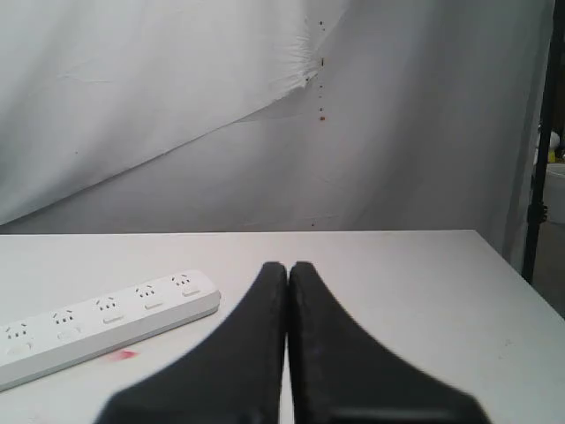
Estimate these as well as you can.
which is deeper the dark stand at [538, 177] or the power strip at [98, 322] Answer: the dark stand
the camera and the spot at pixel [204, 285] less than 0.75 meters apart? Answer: yes
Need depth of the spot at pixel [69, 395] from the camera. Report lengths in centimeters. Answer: 39.2 centimeters
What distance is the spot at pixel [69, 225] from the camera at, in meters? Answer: 1.001 meters
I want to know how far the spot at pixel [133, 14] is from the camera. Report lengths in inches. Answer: 33.0 inches
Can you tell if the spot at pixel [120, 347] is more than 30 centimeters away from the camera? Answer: yes
